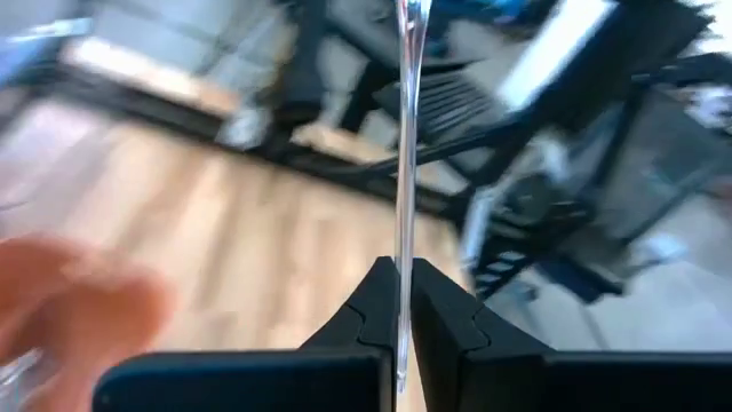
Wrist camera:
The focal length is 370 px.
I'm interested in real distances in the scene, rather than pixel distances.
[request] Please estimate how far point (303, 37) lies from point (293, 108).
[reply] Around 9.9 centimetres
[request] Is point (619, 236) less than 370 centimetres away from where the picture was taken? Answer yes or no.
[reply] Yes
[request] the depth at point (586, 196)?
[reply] Around 72.6 centimetres
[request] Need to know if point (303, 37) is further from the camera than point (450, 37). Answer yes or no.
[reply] No
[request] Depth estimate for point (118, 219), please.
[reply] Around 43.1 centimetres
